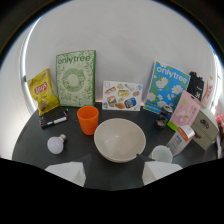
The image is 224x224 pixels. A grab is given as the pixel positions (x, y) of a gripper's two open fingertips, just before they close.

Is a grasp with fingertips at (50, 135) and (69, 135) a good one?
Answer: No

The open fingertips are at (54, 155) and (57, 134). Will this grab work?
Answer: Yes

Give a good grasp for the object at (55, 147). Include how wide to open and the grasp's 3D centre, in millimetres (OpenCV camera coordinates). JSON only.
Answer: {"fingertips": [[56, 155], [58, 134]], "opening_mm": 85, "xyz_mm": [-184, 107, 237]}

